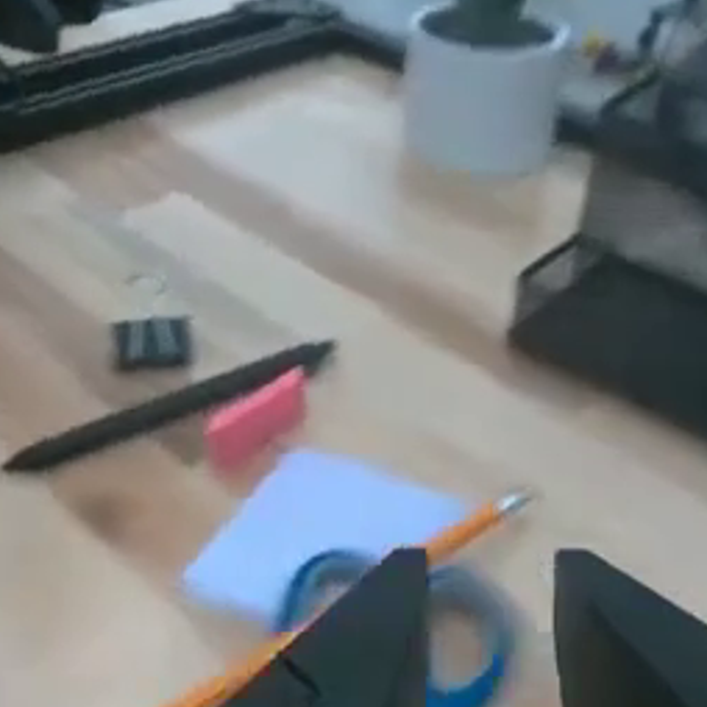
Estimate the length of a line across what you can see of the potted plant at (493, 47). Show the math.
True size ≈ 8.9 cm
Opposite edges: (407, 47), (563, 47)
Size in pixels = 563 - 407 = 156 px
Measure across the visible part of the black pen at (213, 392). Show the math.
True size ≈ 14.2 cm
Opposite edges: (4, 469), (333, 348)
Size in pixels = √((333 - 4)² + (469 - 348)²) = 351 px
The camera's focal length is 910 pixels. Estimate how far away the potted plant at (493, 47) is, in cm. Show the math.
Distance from the camera = focal length · true size / size in pixels = 910 · 8.9 / 156 = 51.9 cm
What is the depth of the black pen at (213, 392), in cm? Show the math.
Distance from the camera = focal length · true size / size in pixels = 910 · 14.2 / 351 = 36.8 cm
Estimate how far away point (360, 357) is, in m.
0.406
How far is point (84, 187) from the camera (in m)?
0.507
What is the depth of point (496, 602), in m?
0.300
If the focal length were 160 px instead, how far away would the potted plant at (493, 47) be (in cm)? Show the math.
Distance from the camera = focal length · true size / size in pixels = 160 · 8.9 / 156 = 9.1 cm
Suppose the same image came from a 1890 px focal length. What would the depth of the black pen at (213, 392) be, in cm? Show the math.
Distance from the camera = focal length · true size / size in pixels = 1890 · 14.2 / 351 = 76.5 cm
